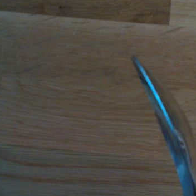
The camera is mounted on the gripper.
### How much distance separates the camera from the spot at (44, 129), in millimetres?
It's about 258 millimetres away.

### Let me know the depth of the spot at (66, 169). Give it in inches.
Approximately 10.1 inches.

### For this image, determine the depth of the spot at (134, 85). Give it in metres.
Somewhere near 0.259 metres.

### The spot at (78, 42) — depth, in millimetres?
It's 262 millimetres away.

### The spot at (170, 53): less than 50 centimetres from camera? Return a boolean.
True

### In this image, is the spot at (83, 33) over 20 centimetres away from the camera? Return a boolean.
True

